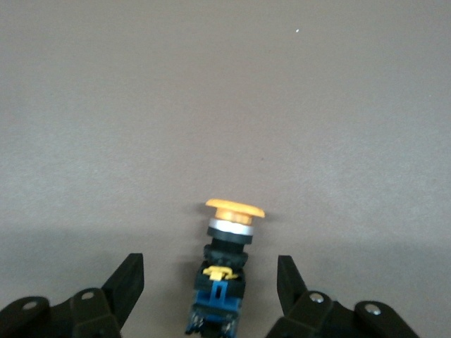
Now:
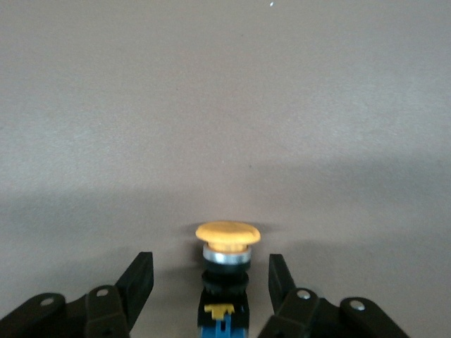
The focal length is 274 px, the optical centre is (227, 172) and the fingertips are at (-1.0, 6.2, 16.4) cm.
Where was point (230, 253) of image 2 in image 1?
[235, 223]
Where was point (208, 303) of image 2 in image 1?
[208, 266]
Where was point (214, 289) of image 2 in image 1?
[214, 256]
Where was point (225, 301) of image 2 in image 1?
[225, 266]
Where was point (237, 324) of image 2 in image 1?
[232, 294]
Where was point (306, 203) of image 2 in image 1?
[311, 200]
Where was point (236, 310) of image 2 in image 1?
[233, 275]
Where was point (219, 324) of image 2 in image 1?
[215, 288]
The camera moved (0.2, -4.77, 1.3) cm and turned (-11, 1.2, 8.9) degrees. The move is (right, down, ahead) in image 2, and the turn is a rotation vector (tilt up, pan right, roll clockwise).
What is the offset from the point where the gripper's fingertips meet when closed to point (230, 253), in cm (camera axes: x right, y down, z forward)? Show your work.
Match in image 1: (235, 223)
Lens distortion: small
With the camera's turn undone = (235, 223) rotated by (11, -1.2, -8.9) degrees = (233, 169)
Parallax in y = 169 - 253 = -84 px
Pixels from centre = 169 - 172 = -3 px
Depth = (focal length * move down - pixels from centre * move ahead) / parallax = (274 * (-4.77) - (-3) * 1.3) / (-84) = (-1306.98 - (-3.9)) / (-84) = -1303.08 / (-84) = 15.5 cm
Right of the camera = (x - centre x) * depth / focal length = (230 - 227) * 15.5 / 274 = 0.2 cm
Down from the camera = (y - centre y) * depth / focal length = (253 - 172) * 15.5 / 274 = 4.6 cm
Offset = (right, down, depth) - fingertips = (0.2, 4.6, 15.5) - (-1.0, 6.2, 16.4) = (1.2, -1.6, -0.9) cm
Between the fingers? maybe
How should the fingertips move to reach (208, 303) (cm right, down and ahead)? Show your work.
Match in image 1: (208, 266)
Lens distortion: small
With the camera's turn undone = (208, 266) rotated by (11, -1.2, -8.9) degrees = (213, 213)
Parallax in y = 213 - 303 = -90 px
Pixels from centre = 213 - 172 = 41 px
Depth = (focal length * move down - pixels from centre * move ahead) / parallax = (274 * (-4.77) - 41 * 1.3) / (-90) = (-1306.98 - 53.3) / (-90) = -1360.28 / (-90) = 15.1 cm
Right of the camera = (x - centre x) * depth / focal length = (208 - 227) * 15.1 / 274 = -1.0 cm
Down from the camera = (y - centre y) * depth / focal length = (303 - 172) * 15.1 / 274 = 7.2 cm
Offset = (right, down, depth) - fingertips = (-1.0, 7.2, 15.1) - (-1.0, 6.2, 16.4) = (0.0, 1.0, -1.3) cm
Between the fingers? yes
